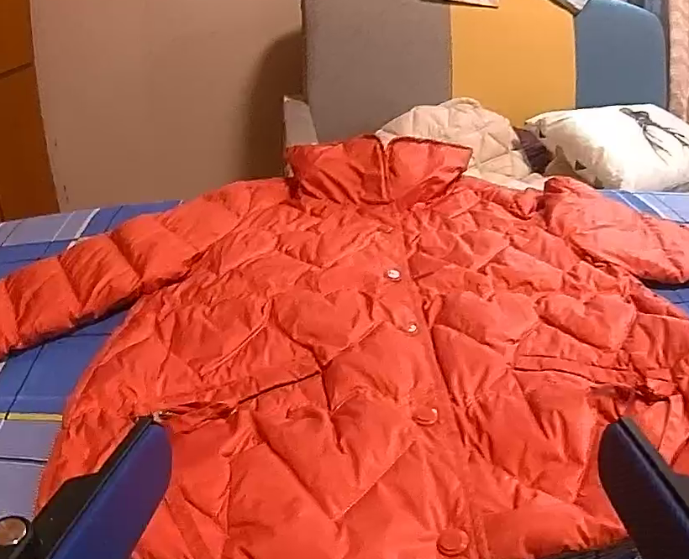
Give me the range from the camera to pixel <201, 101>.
1571 millimetres
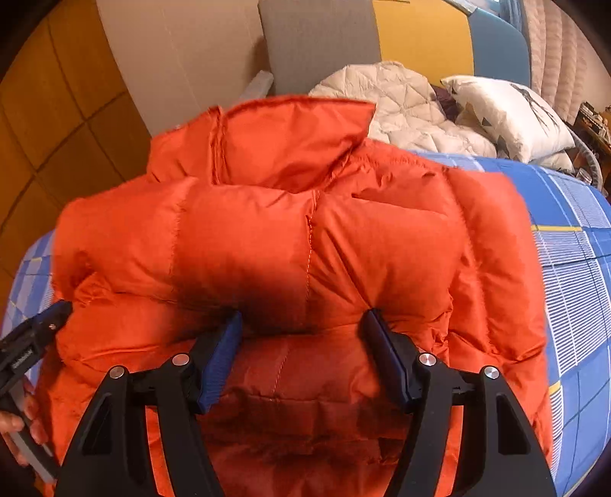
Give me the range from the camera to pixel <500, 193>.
111 millimetres
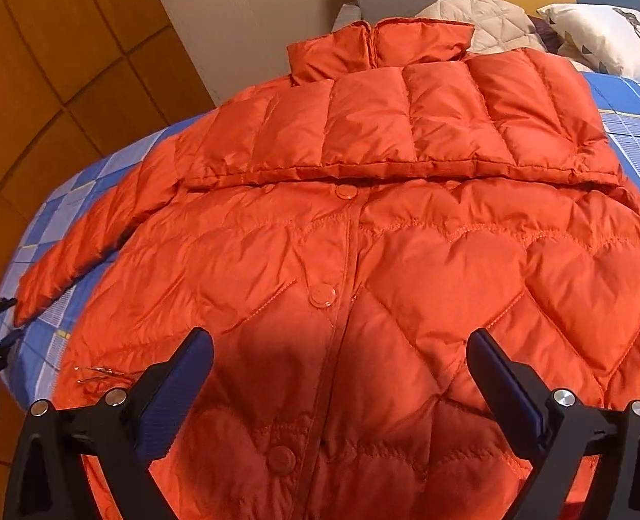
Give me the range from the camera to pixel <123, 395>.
70 millimetres
